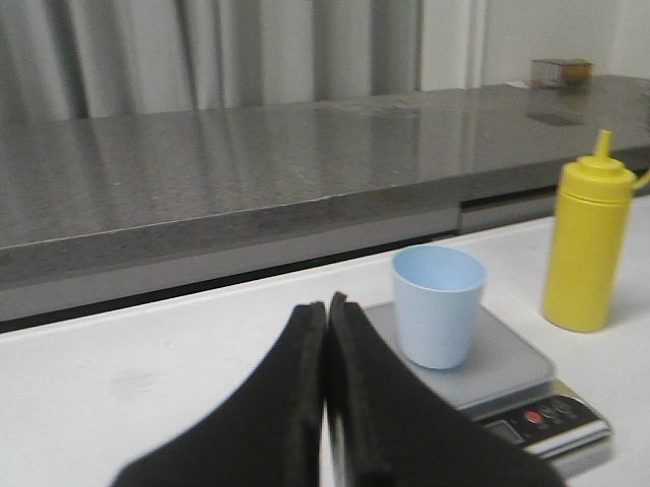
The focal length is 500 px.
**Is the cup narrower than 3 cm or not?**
no

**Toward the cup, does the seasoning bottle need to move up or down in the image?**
down

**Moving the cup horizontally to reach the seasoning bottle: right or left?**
right

